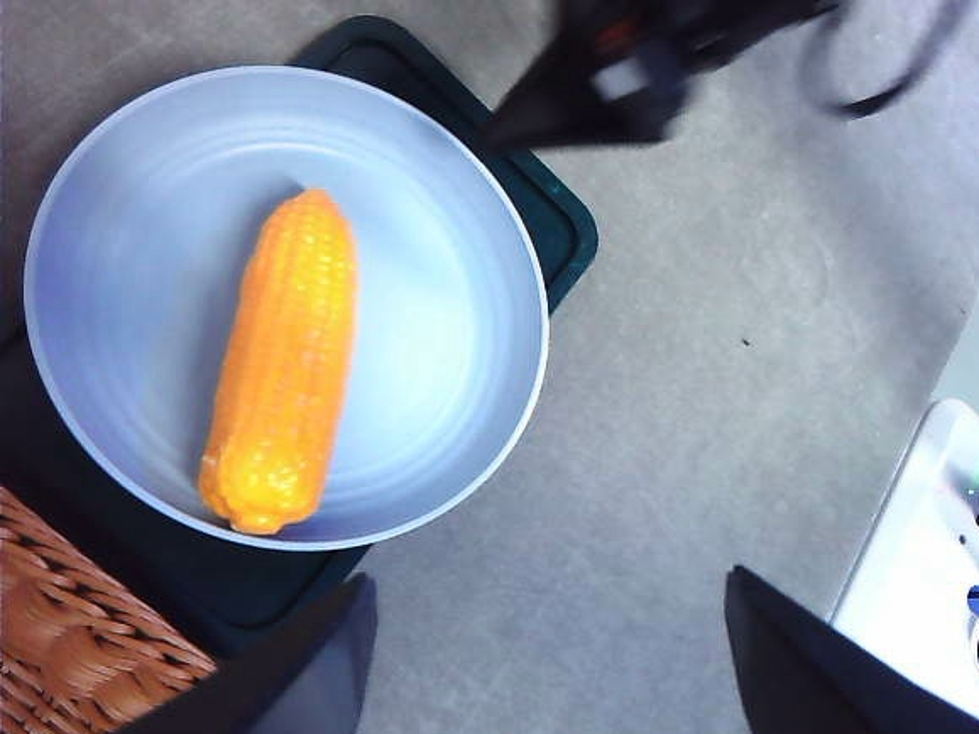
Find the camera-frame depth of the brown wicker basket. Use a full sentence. Seen from the camera, the brown wicker basket lies at a depth of 25.5 centimetres.
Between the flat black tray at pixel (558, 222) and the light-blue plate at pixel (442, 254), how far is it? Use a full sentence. The light-blue plate and the flat black tray are 6.9 centimetres apart.
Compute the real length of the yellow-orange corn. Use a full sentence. The overall length of the yellow-orange corn works out to 13.9 centimetres.
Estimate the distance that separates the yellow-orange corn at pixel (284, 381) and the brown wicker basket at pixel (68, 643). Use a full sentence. The segment joining the yellow-orange corn and the brown wicker basket has a length of 11.1 centimetres.
